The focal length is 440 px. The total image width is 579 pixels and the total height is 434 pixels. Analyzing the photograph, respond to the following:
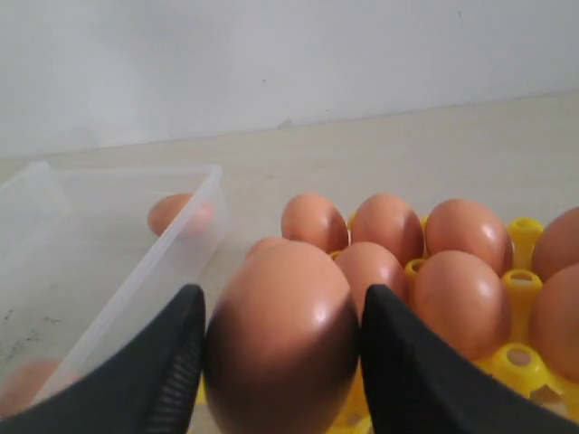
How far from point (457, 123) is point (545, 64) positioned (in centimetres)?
10.2

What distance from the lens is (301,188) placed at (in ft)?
1.411

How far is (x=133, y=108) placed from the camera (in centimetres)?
61.0

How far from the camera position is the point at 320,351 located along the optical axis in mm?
99

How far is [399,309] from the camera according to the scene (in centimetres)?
10.2

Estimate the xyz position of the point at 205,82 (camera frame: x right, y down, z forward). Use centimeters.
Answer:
(-10.3, -14.5, 55.8)

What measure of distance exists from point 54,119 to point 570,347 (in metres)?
0.683

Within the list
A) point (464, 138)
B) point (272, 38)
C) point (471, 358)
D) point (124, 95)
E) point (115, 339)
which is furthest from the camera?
point (124, 95)

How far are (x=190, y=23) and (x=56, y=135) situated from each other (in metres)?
0.304

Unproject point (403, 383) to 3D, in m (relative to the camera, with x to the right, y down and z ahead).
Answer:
(0.023, 0.036, 0.088)

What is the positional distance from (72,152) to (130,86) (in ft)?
0.570

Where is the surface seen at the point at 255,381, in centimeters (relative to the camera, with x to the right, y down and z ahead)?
(-0.7, 4.0, 9.7)

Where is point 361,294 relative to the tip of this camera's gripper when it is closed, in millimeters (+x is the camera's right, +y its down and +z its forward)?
(36, 14, 94)

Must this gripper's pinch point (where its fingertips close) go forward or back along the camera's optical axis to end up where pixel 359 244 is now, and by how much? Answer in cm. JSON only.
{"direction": "forward", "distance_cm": 11.2}

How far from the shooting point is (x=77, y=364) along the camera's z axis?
23.5 centimetres

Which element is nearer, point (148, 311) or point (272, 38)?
point (148, 311)

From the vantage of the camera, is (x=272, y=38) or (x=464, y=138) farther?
(x=272, y=38)

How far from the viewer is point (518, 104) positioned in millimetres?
465

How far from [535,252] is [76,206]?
43.0 cm

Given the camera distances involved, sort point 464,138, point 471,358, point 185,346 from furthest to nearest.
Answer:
1. point 464,138
2. point 471,358
3. point 185,346

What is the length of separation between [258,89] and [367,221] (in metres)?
0.334

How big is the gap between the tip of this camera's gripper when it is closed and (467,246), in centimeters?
14.3

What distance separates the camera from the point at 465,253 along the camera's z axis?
209 mm

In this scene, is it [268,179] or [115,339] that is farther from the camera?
[268,179]

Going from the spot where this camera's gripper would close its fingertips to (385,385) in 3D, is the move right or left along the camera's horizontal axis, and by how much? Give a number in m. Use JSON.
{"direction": "right", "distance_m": 0.022}

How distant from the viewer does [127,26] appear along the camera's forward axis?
539 millimetres

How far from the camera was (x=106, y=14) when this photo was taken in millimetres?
537
